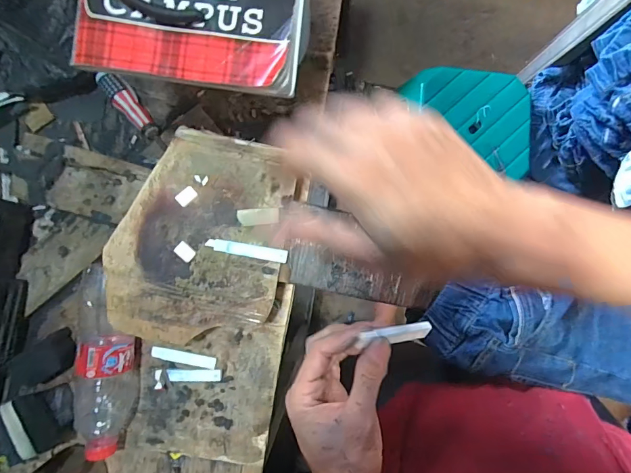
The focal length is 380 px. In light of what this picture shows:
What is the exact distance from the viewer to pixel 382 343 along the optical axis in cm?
29.5

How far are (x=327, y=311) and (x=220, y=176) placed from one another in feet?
3.078

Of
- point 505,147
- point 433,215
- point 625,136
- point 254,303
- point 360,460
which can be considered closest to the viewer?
point 433,215

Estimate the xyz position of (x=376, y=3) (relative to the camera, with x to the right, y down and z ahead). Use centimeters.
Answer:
(25.8, -98.4, 152.1)

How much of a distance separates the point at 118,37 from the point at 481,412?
47.4cm

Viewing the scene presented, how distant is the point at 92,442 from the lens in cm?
47.4

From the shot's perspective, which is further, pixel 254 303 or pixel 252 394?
pixel 252 394

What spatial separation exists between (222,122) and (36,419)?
1.368 feet

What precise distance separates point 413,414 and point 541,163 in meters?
0.822

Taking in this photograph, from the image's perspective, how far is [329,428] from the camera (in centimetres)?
28.8

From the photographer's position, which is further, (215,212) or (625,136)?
(625,136)

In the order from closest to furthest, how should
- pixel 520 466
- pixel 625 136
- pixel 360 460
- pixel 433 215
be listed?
pixel 433 215 < pixel 360 460 < pixel 520 466 < pixel 625 136

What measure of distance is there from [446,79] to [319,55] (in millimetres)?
507

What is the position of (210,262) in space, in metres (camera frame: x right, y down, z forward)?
(-0.119, 0.029, 0.447)

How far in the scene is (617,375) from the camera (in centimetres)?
42.6

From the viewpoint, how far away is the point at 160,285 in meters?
0.448

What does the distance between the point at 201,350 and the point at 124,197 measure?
0.214 m

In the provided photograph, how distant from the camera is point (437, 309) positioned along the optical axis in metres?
0.432

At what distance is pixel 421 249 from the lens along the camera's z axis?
19.1 centimetres

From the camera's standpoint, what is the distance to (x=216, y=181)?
1.474ft

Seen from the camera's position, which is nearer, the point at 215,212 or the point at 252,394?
the point at 215,212

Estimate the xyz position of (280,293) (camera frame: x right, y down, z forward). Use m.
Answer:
(-0.044, 0.073, 0.502)

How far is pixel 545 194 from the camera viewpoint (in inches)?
7.55
